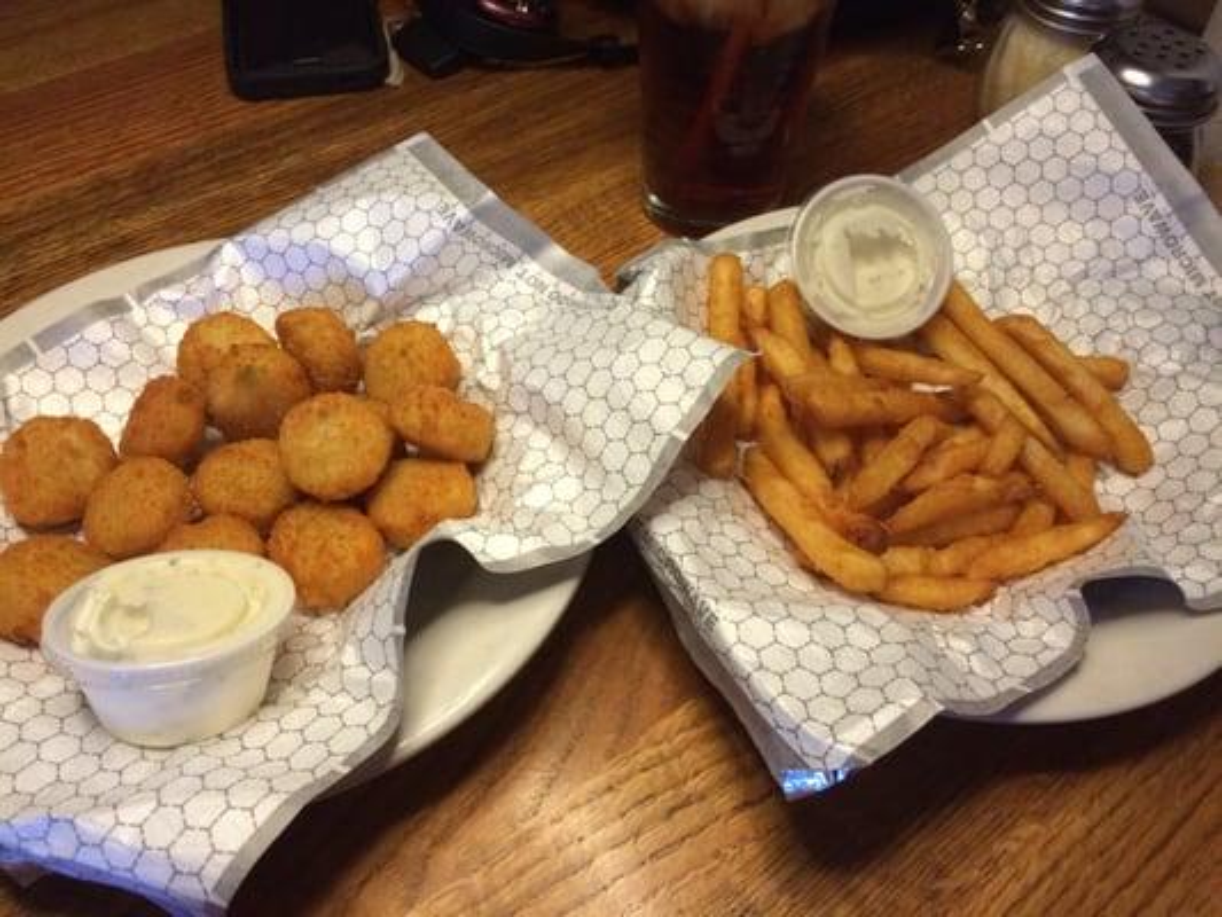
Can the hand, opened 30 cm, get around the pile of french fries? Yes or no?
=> Yes.
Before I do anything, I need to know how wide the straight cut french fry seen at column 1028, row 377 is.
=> About 1.0 cm.
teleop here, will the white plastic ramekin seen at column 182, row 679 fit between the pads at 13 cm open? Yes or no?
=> Yes.
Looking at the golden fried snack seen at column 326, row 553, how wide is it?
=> About 3.4 cm.
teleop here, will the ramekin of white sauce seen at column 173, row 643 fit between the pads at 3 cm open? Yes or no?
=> No.
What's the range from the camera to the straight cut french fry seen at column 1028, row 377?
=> About 55.6 cm.
